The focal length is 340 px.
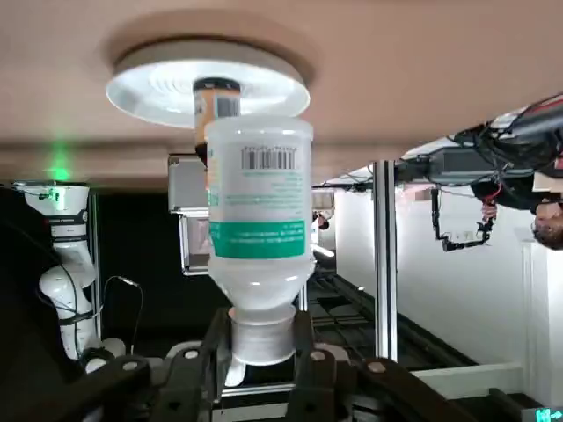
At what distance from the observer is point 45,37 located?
9.18 inches

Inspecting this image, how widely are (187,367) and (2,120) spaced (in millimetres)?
484

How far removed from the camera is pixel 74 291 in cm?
117.2

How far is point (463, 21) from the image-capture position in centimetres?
23.0

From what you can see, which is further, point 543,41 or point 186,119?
point 186,119

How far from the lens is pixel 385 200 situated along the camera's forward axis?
81.1cm

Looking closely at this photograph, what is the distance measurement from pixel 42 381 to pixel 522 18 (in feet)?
5.285

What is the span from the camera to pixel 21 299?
3.828ft

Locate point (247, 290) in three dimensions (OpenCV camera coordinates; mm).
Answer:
(-13, 28, 127)

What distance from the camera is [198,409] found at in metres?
0.086

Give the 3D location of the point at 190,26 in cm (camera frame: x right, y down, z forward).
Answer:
(-6.2, -12.6, 22.6)

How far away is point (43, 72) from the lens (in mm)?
289

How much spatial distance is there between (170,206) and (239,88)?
42.7 cm

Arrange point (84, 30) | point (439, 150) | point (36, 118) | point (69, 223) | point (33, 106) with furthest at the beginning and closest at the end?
point (69, 223), point (439, 150), point (36, 118), point (33, 106), point (84, 30)

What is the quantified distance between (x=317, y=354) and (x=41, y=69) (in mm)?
325

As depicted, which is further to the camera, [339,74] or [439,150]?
[439,150]

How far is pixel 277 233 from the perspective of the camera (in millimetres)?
126

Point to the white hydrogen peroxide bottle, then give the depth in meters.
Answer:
(259,206), 0.124 meters
